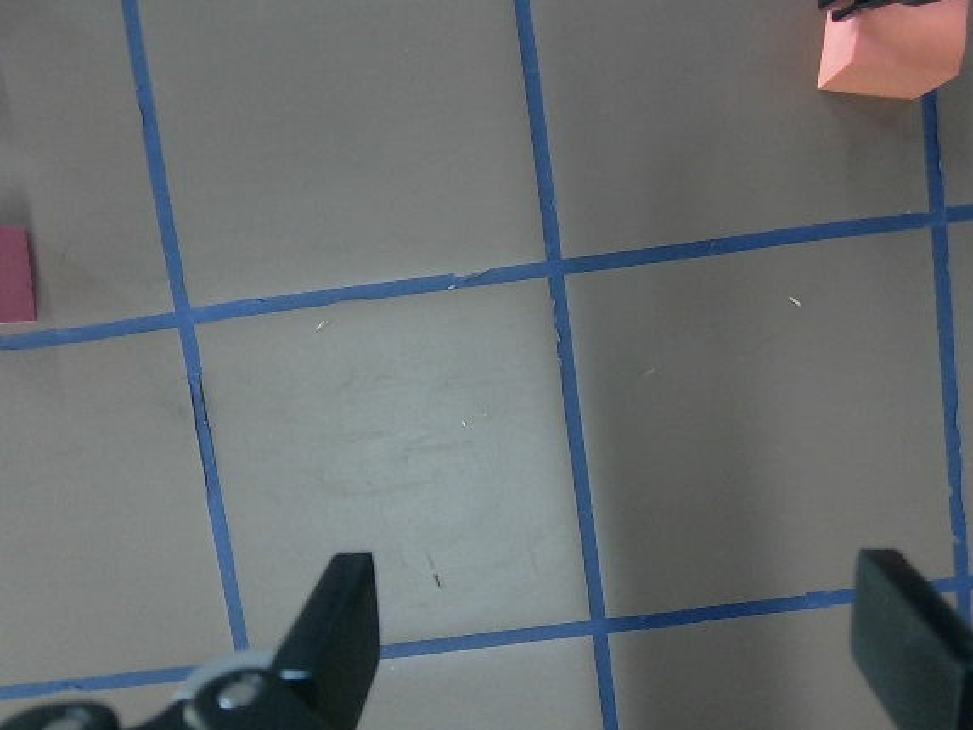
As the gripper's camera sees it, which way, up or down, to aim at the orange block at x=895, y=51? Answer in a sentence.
In the camera picture, the vertical way to aim at the orange block at x=895, y=51 is up.
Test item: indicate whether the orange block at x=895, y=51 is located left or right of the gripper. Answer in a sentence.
In this image, the orange block at x=895, y=51 sits on the gripper's right.
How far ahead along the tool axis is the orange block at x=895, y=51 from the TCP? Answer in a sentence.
Measured along the approach axis, the fingertips are short of the orange block at x=895, y=51 by 0.303 meters.
